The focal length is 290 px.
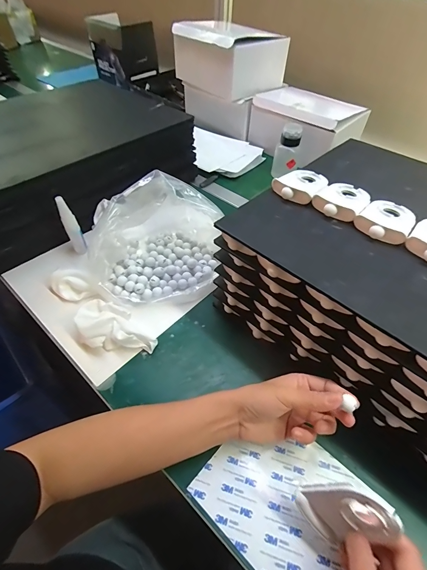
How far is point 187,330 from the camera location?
445 millimetres

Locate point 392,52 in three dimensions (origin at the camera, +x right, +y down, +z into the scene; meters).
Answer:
(0.740, -0.956, 1.212)

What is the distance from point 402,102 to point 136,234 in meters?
1.425

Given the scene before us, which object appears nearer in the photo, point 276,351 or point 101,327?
point 101,327

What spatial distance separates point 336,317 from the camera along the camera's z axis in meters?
0.299

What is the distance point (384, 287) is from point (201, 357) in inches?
9.60

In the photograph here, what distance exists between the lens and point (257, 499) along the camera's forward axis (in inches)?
12.23

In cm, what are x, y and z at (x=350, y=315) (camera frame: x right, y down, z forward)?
(14.0, 3.1, 29.9)

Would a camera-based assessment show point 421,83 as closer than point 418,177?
No

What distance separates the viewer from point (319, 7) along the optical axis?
118.9cm

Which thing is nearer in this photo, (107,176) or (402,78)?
(107,176)

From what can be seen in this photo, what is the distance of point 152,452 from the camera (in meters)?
0.303

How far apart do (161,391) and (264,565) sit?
0.651 ft

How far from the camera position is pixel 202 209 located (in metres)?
0.487

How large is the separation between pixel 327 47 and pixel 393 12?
0.248 metres

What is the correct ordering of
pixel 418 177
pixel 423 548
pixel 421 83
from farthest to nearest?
1. pixel 421 83
2. pixel 418 177
3. pixel 423 548

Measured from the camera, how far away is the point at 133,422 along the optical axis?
0.314 meters

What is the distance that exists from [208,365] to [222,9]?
0.950 metres

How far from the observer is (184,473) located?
1.057 ft

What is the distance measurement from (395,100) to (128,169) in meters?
1.356

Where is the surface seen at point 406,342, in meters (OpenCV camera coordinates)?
(0.169, 0.050, 0.257)

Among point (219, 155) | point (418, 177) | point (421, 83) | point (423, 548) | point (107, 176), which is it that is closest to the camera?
point (423, 548)

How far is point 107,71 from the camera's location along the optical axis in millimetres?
938
